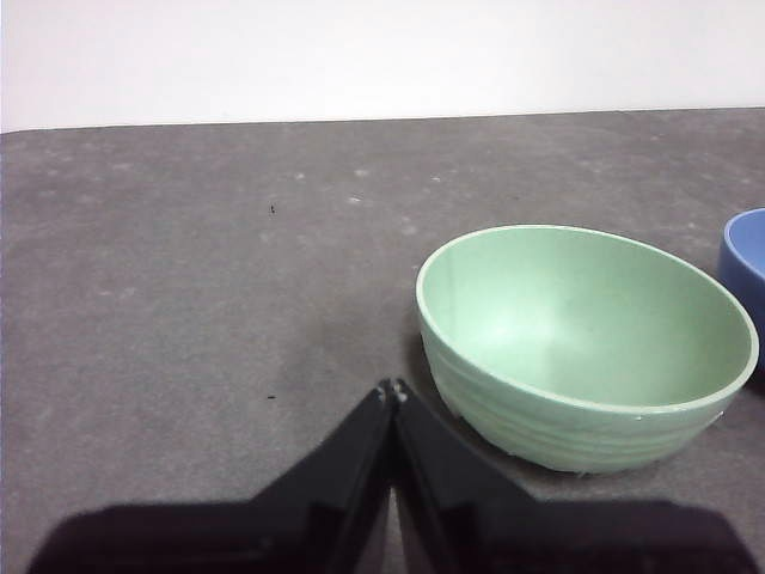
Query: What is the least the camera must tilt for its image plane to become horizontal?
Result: approx. 57 deg
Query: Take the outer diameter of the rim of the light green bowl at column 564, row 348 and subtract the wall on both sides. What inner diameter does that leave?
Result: approx. 5.7 inches
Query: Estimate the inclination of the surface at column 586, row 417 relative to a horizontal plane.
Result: approx. 80 deg
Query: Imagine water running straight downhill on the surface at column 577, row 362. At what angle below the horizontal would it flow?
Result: approx. 23 deg
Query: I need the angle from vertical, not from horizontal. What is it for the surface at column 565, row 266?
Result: approx. 19 deg
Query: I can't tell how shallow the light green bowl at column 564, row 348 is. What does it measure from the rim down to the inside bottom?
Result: approx. 2.7 inches
